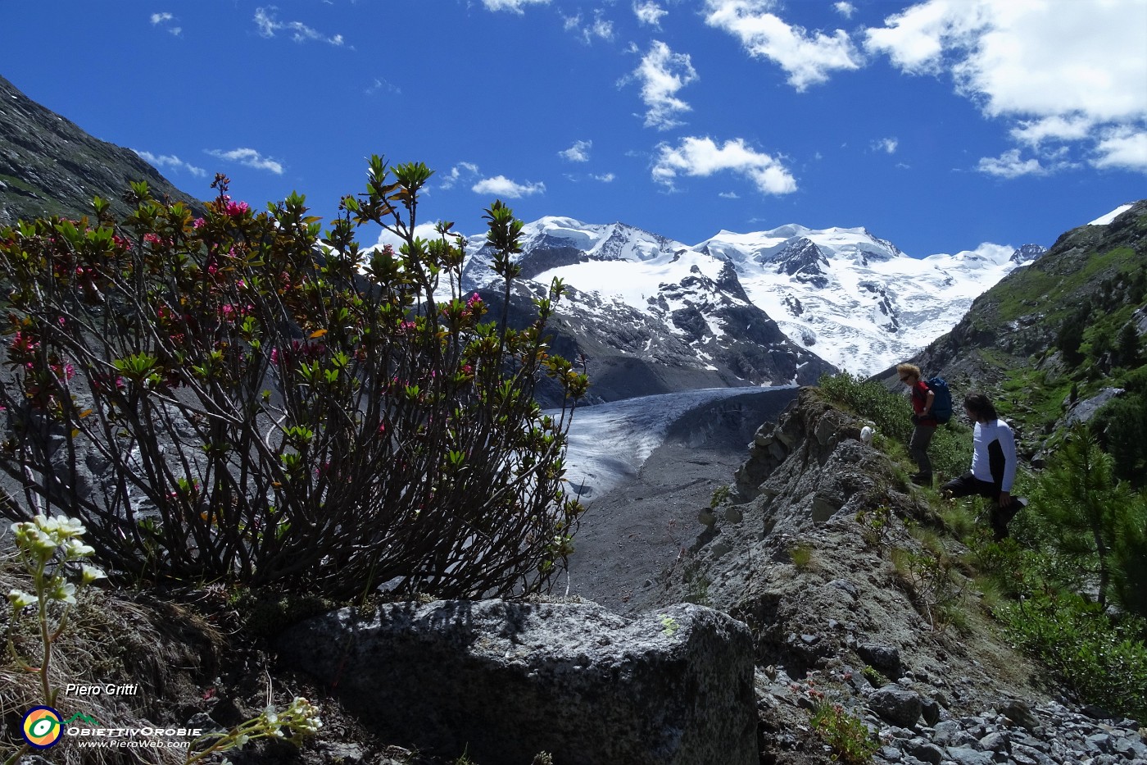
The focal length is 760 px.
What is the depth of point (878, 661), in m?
5.383
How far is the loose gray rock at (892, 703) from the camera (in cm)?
466.4
